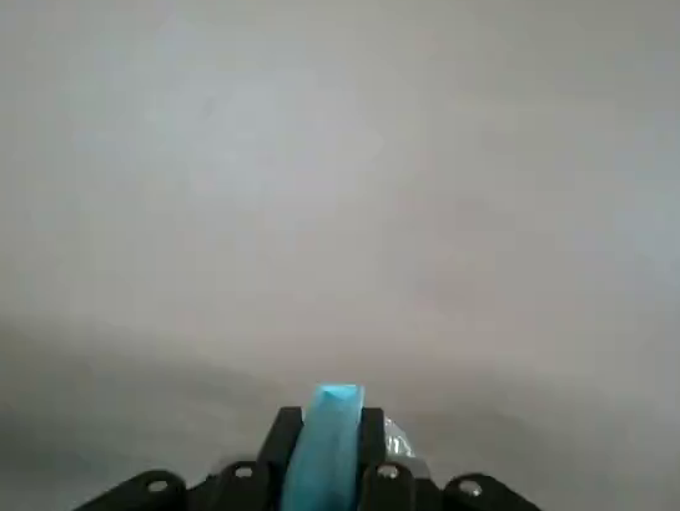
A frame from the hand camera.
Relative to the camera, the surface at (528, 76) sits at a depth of 0.36 m.
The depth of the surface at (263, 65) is 0.37 m.
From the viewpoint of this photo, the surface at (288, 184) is 0.37 m away.
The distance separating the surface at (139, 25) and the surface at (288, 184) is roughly 0.17 m.
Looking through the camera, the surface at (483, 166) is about 0.36 m away.
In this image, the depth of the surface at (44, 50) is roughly 0.38 m.
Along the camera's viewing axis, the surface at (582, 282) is 0.35 m out.
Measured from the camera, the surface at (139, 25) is 0.38 m away.
